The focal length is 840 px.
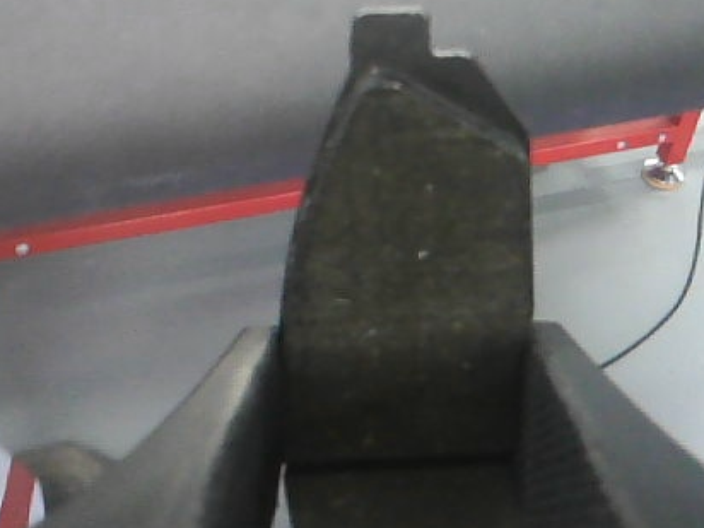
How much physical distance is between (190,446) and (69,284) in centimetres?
144.4

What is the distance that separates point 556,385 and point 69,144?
1.641ft

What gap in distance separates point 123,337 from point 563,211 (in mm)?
793

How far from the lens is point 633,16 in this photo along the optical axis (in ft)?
1.974

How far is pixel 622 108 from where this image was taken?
23.77 inches

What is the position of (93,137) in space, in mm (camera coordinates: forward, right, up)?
(549, -166, 82)

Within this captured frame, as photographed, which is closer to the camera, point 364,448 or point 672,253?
point 364,448

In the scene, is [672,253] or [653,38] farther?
[672,253]

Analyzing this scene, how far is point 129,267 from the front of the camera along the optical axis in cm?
148.2

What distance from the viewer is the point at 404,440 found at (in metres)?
0.122

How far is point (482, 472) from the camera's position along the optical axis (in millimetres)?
122

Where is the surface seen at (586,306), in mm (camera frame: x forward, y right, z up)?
(1389, 387, -71)

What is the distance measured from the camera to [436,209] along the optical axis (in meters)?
0.113

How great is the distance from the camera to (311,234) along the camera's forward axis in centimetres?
11.5

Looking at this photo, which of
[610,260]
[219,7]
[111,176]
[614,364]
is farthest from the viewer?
[610,260]

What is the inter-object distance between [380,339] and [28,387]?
1.311 m

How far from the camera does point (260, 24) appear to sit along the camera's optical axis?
0.600m

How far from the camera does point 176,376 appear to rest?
132.7 centimetres

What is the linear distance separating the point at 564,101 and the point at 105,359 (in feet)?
3.167

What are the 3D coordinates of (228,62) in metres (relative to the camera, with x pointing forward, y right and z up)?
(0.576, -0.086, 0.139)

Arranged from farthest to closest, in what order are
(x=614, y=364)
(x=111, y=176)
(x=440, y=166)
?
(x=614, y=364)
(x=111, y=176)
(x=440, y=166)

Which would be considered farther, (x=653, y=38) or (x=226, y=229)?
(x=226, y=229)

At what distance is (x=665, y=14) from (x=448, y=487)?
57.2 cm
